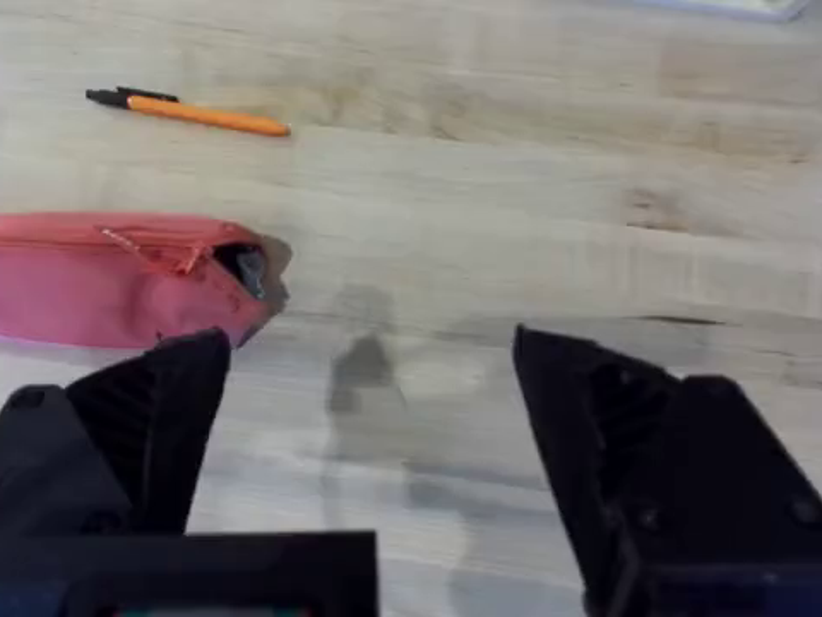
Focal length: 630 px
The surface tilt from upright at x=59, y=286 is 44 deg.
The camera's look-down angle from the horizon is 86 deg.
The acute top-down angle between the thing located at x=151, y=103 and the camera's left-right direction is 11 deg.
